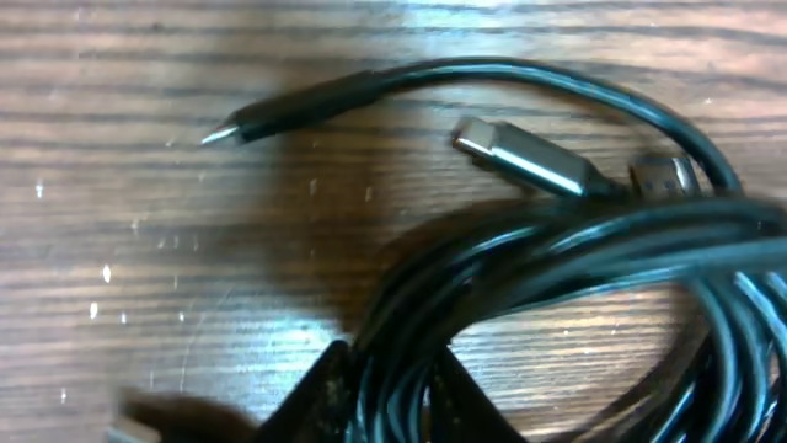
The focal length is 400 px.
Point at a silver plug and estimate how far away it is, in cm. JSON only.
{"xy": [523, 158], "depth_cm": 9.3}
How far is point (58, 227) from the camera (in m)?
0.091
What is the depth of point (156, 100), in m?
0.084
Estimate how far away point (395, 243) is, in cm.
10.0
